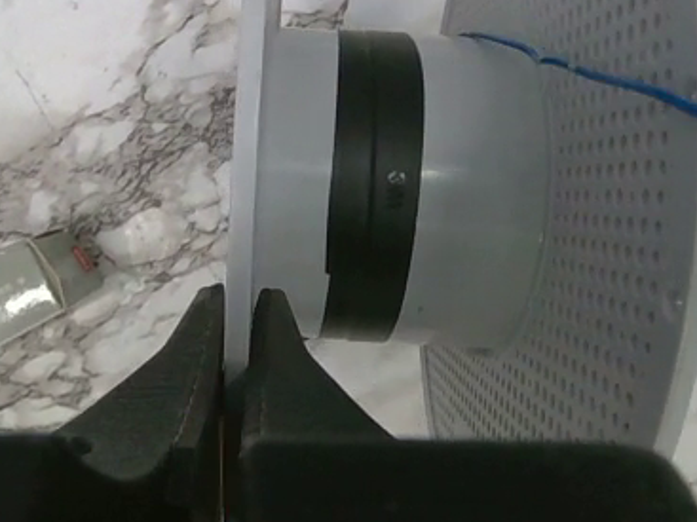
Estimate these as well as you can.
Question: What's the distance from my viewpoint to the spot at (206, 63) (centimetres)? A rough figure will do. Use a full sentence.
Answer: The spot at (206, 63) is at a depth of 32 centimetres.

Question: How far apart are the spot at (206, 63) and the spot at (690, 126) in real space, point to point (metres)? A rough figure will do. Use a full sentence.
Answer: The vector from the spot at (206, 63) to the spot at (690, 126) has a length of 0.25 metres.

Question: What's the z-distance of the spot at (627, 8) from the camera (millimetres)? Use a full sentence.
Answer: Measured from the camera, the spot at (627, 8) is 127 millimetres away.

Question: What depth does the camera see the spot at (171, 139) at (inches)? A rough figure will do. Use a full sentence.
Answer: Looking through the camera, the spot at (171, 139) is about 13 inches away.

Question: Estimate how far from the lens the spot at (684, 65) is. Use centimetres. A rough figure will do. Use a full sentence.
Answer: Measured from the camera, the spot at (684, 65) is 11 centimetres away.

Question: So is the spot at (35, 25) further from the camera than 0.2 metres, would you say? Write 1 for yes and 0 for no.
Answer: 1

